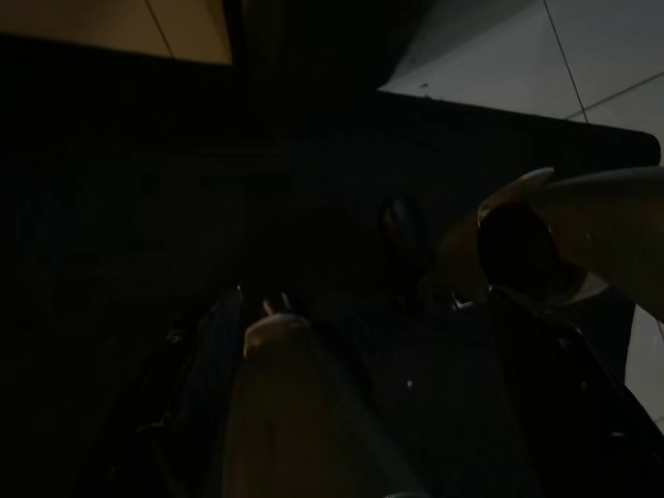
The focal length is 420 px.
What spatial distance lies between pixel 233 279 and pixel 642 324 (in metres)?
0.662

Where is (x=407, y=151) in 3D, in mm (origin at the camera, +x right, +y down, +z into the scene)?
(112, -146, 619)

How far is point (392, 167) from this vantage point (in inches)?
24.31

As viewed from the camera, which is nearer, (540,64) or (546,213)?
(546,213)

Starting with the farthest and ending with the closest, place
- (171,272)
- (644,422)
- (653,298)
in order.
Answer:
(171,272) → (653,298) → (644,422)

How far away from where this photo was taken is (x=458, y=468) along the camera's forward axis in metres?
0.633

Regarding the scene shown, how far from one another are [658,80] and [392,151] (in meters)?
0.467

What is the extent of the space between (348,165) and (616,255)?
0.430 meters

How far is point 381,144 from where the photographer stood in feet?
2.013

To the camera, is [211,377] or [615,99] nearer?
[211,377]

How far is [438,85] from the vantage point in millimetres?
618

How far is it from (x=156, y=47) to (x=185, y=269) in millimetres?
305

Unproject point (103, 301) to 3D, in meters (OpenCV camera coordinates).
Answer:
(-0.309, 0.069, 0.557)

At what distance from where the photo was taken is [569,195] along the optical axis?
24.8 centimetres

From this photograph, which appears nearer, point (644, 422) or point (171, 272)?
point (644, 422)

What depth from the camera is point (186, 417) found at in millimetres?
69

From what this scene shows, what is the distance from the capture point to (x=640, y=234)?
0.206 metres

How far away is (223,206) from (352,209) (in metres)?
0.184

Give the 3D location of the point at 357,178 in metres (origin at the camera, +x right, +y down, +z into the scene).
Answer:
(0.038, -0.105, 0.612)

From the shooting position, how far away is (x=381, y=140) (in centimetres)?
61.3

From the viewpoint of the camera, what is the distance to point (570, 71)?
0.656m

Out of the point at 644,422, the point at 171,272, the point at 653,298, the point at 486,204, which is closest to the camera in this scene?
the point at 644,422

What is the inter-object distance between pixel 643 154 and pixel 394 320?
1.644 feet
